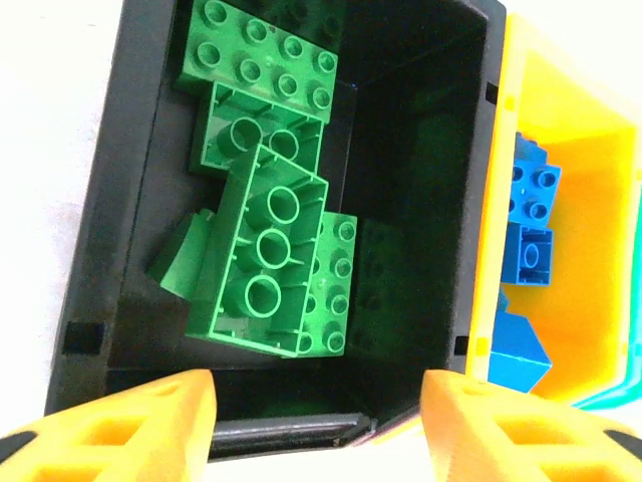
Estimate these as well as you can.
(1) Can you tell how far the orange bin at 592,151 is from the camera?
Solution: I'd say 21.4cm.
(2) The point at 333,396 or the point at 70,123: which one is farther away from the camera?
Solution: The point at 333,396 is more distant.
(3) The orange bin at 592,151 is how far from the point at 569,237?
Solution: Best guess: 4.9cm.
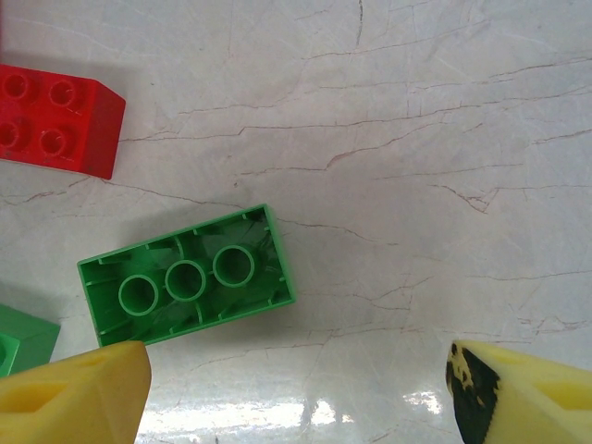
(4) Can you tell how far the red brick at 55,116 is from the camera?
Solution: I'd say 11.9cm.
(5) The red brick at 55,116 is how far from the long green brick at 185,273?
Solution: Best guess: 6.8cm.
